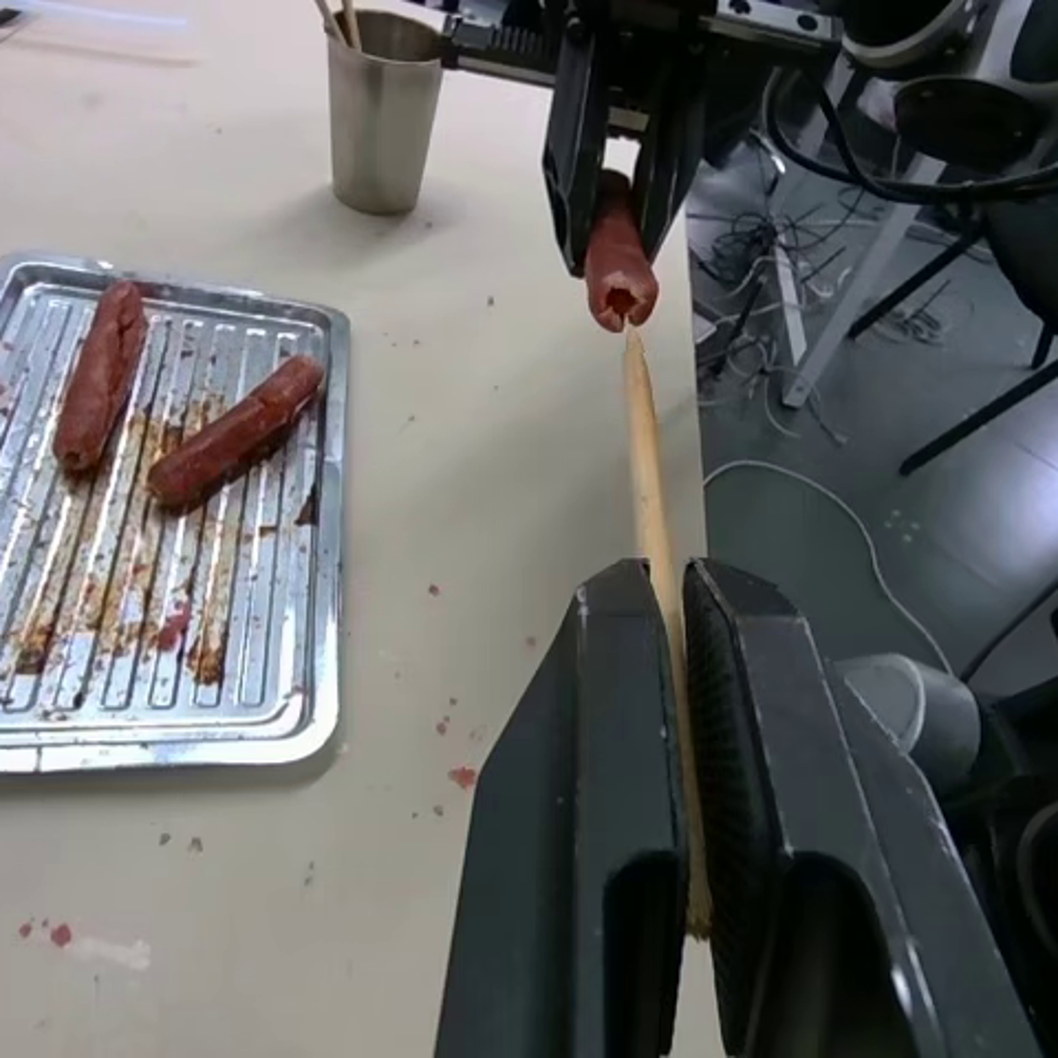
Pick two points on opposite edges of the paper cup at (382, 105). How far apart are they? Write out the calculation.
Actual span ≈ 5.5 cm
Endpoints: (329, 110), (437, 101)
Apparent span = √((437 − 329)² + (110 − 101)²) = 108 px
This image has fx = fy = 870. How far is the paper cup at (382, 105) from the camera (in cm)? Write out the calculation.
Depth = focal length × actual span / apparent span = 870 × 5.5 / 108 = 44.3 cm
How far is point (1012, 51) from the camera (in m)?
0.30
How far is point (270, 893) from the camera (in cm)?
22.0
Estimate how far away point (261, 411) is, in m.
0.32
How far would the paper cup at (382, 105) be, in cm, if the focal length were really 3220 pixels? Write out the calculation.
Depth = focal length × actual span / apparent span = 3220 × 5.5 / 108 = 164.0 cm
